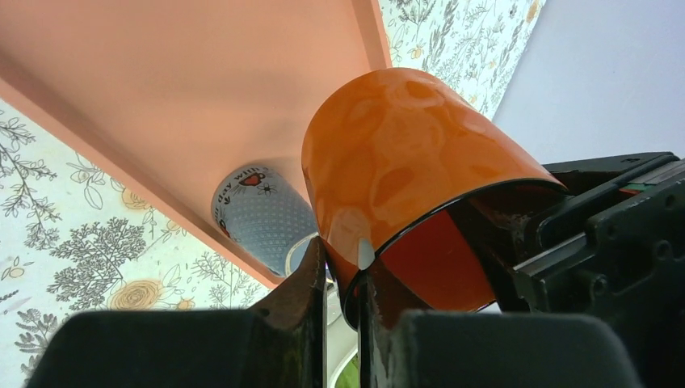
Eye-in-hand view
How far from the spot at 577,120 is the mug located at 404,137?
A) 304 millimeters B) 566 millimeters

B) 566 millimeters

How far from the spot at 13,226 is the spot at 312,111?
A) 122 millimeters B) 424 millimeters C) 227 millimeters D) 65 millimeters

C) 227 millimeters

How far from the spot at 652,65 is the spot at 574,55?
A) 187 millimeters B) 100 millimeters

B) 100 millimeters

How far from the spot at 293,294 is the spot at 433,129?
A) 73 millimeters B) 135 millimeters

A) 73 millimeters

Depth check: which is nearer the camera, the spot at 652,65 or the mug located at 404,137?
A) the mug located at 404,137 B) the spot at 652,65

A) the mug located at 404,137

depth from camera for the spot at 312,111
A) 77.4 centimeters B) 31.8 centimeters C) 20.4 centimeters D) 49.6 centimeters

B) 31.8 centimeters

